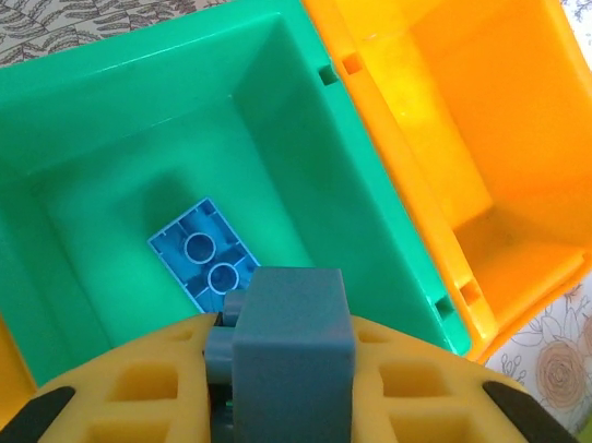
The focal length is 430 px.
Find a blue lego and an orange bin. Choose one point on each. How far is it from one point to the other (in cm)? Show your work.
Blue lego: at (199, 247), depth ≈ 17.7 cm
Orange bin: at (452, 45), depth ≈ 23.7 cm
Offset in the image plane ≈ 16.7 cm
Depth offset = 23.7 - 17.7 = 6.0 cm
Straight-line distance = sqrt(offset in the image plane^2 + depth offset^2) = sqrt(16.7^2 + 6.0^2) = 17.7 cm
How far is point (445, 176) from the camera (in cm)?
24.6
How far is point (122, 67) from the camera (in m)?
0.126
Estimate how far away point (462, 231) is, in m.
0.243
